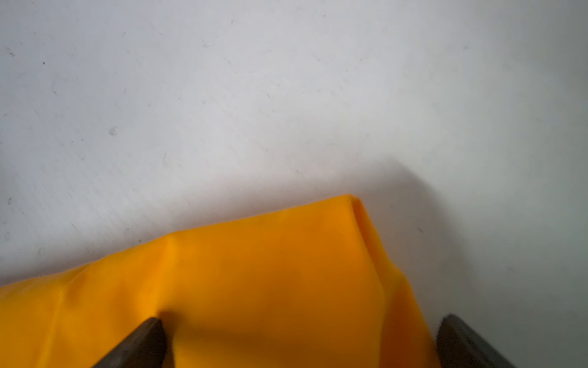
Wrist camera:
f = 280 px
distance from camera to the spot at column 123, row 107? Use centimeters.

The camera is 14.4 centimeters from the spot at column 123, row 107.

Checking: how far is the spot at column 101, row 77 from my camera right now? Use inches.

5.9 inches from the camera.

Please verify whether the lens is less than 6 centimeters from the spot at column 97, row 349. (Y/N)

N.

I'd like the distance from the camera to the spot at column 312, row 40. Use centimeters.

Looks like 12.1 centimeters.

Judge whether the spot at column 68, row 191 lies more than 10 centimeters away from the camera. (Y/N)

Y.

